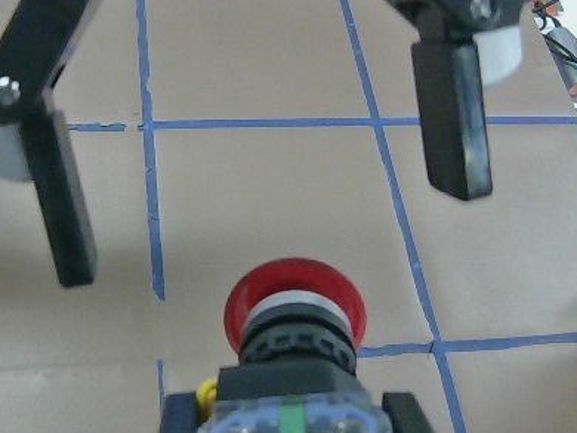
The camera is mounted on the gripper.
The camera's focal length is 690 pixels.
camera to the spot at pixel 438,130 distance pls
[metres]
around 0.162 metres
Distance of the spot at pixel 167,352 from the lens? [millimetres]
around 565 millimetres
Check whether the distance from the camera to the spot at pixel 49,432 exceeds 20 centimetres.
yep
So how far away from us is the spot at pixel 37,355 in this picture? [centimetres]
around 54.3 centimetres
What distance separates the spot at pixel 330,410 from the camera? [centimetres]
around 13.7 centimetres
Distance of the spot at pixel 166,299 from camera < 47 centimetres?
nope
